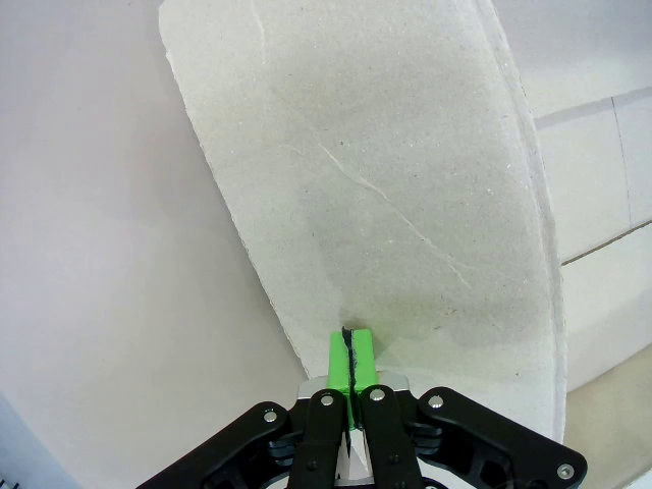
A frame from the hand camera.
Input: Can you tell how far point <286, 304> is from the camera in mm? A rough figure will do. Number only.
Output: 156
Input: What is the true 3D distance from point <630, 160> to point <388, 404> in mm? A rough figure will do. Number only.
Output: 230
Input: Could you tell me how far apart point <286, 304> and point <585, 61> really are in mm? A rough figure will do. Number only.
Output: 223
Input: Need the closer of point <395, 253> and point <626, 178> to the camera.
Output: point <395, 253>
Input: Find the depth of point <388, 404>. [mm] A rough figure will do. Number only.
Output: 98
